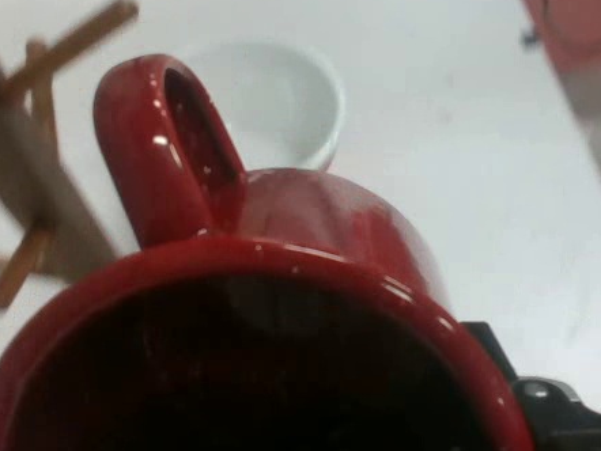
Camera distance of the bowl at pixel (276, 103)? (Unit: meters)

Somewhere near 0.592 m.

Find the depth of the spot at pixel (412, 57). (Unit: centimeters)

Around 65.6 cm.

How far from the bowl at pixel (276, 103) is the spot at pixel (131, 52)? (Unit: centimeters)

Estimated: 16.9 cm.

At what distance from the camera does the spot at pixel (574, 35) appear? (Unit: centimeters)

Estimated at 132.9 cm.

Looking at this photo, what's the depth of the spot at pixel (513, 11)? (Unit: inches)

26.4 in, roughly.

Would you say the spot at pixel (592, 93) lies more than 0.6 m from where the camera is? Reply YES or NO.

YES

